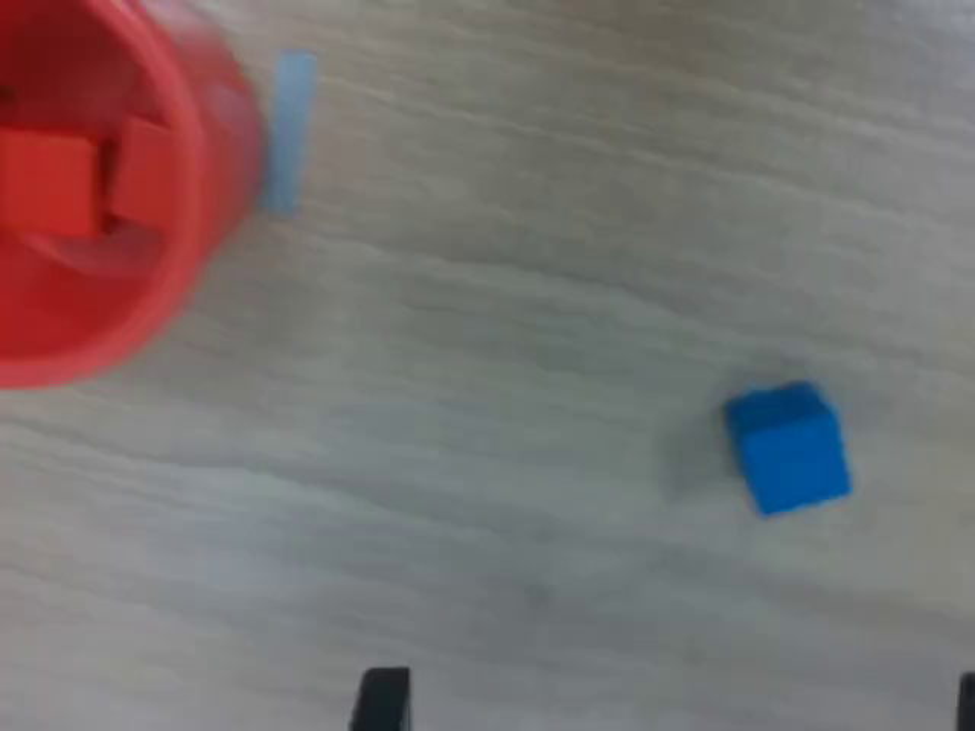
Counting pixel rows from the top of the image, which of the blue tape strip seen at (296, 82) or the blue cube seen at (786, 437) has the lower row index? the blue tape strip
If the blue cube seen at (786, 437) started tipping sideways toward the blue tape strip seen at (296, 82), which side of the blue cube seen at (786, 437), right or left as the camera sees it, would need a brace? left
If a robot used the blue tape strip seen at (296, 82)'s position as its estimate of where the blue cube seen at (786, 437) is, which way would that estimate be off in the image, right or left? left
